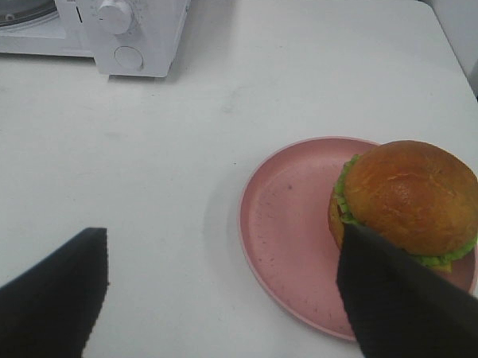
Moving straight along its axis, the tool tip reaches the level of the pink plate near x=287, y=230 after 236 mm.
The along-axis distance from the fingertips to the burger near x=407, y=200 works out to 169 mm.
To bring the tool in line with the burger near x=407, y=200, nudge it right.
